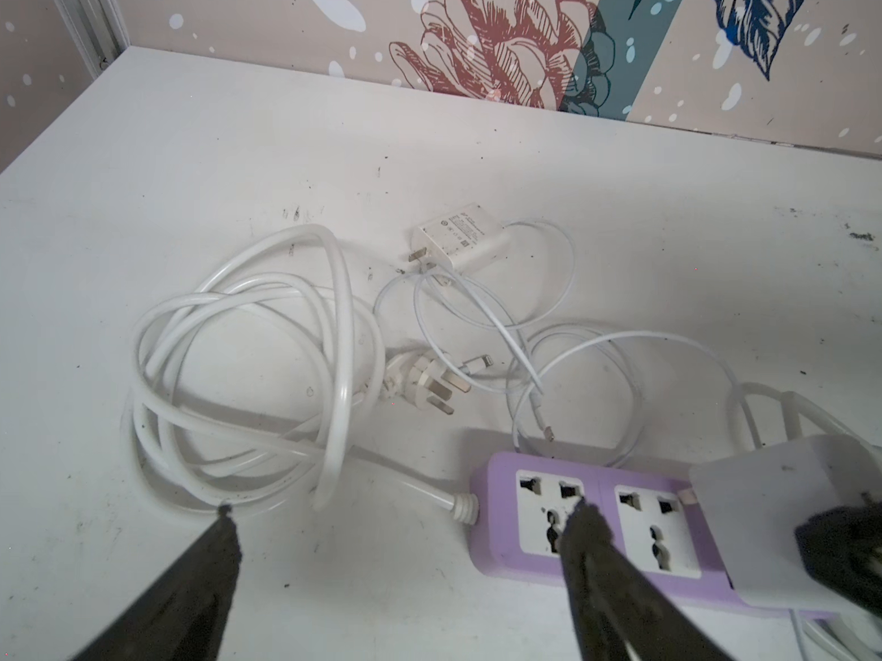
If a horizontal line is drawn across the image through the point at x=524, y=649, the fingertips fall above it.
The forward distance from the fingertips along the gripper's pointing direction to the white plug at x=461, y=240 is 20.5 centimeters.
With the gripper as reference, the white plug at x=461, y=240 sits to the right.
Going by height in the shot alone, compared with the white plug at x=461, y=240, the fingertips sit lower.
